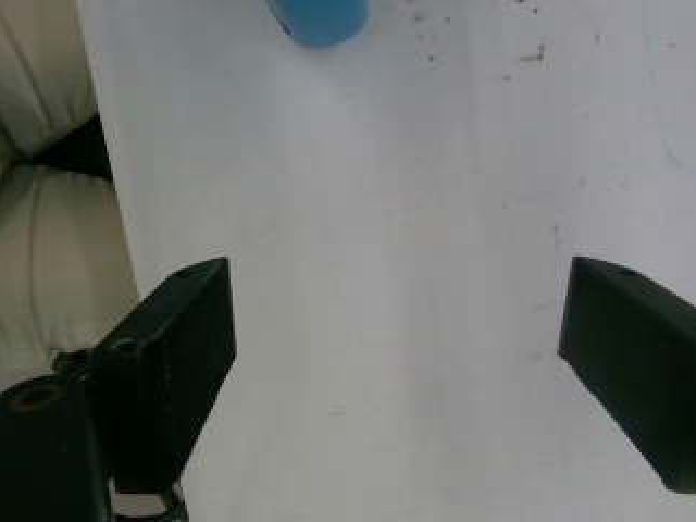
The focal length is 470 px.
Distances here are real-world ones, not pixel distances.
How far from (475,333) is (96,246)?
32.1 cm

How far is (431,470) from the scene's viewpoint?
0.267 m

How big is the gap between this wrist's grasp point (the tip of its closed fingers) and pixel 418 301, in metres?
0.153

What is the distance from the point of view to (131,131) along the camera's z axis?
26.5 cm

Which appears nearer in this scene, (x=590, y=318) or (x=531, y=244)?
(x=590, y=318)

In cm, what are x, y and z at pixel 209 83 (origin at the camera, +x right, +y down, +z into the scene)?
(-7.6, -9.8, 26.1)

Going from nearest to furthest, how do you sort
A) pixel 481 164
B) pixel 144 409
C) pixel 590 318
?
pixel 144 409
pixel 590 318
pixel 481 164

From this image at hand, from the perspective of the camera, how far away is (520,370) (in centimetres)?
26.1

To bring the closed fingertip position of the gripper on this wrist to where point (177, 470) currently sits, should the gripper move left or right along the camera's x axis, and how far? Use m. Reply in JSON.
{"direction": "left", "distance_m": 0.037}

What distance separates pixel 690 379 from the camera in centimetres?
6.8

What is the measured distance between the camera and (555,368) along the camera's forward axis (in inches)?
10.24

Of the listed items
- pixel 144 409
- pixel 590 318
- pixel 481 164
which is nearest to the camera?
pixel 144 409

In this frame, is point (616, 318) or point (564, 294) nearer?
point (616, 318)

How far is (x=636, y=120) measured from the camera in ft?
0.816

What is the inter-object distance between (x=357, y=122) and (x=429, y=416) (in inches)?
6.61

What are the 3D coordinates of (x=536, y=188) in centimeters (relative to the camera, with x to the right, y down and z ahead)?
(10.2, -3.9, 25.4)

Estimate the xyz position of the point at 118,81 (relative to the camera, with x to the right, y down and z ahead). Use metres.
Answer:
(-0.128, -0.100, 0.264)

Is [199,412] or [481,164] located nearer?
[199,412]

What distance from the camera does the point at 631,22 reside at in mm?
245

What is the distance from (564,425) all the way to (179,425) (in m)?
0.247

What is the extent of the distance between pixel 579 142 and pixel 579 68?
0.128ft

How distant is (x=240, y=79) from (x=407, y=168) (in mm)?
104

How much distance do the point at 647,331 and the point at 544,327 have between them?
193 mm

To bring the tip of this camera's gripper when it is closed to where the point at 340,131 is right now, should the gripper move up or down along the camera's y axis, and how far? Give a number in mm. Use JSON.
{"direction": "up", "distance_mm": 77}

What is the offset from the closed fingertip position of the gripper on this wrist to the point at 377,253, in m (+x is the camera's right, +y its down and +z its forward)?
(0.006, -0.011, 0.149)

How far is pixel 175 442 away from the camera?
7.4 cm

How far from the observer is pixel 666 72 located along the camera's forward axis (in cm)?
24.6
